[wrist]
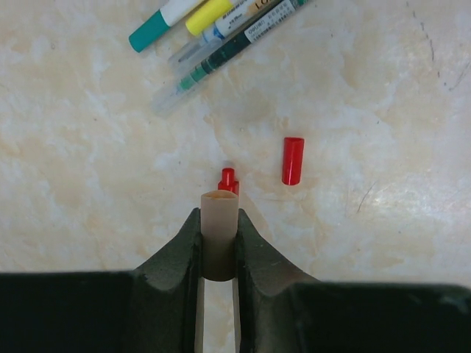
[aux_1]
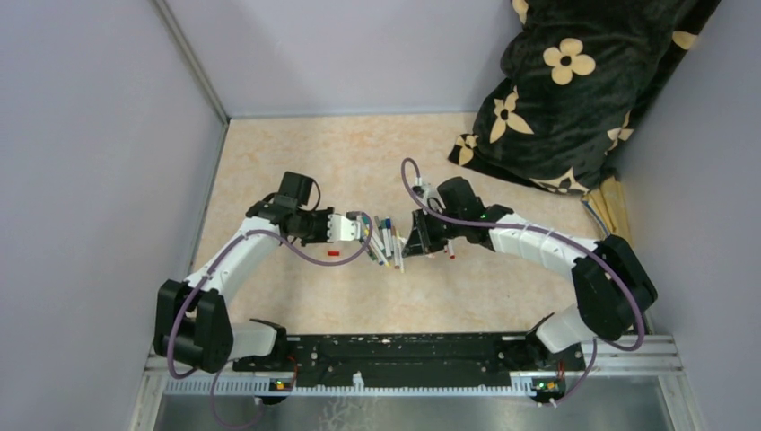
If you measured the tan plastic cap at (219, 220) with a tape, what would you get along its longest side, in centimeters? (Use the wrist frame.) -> 3.3 cm
